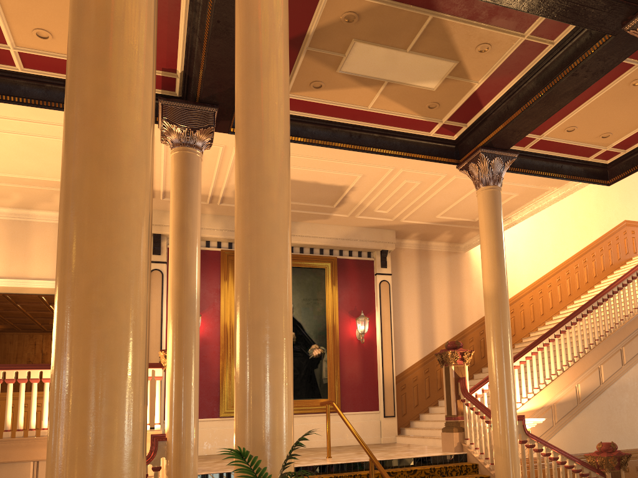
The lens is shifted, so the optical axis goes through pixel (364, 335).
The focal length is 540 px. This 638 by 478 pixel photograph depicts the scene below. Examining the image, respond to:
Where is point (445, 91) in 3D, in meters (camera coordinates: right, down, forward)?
(1.02, -3.10, 6.87)

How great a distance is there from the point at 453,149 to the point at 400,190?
2.06m

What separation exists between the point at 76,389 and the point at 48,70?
18.9 feet

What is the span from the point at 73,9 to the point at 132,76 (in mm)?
385

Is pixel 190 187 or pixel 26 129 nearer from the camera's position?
pixel 190 187

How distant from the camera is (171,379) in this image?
5.98 metres

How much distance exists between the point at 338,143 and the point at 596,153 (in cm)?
429

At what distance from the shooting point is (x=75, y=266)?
2.10 meters

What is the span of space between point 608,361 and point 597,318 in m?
2.24

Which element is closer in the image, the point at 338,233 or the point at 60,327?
the point at 60,327

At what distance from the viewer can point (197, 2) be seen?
203 inches

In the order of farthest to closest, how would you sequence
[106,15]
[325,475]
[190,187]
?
[325,475]
[190,187]
[106,15]

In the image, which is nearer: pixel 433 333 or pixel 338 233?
pixel 338 233

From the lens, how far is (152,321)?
34.5ft

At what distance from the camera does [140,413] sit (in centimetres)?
219

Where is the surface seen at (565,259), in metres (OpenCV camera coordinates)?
(5.56, -2.09, 14.85)

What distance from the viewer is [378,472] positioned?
752cm

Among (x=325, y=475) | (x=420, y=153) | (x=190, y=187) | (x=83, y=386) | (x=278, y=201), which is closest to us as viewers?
(x=83, y=386)

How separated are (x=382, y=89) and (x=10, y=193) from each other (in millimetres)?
7032

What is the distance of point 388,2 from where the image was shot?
17.4ft

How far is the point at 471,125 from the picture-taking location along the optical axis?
7.69 m

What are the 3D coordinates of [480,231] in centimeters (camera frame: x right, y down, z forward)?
(171, -152, 794)

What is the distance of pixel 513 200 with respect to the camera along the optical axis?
430 inches
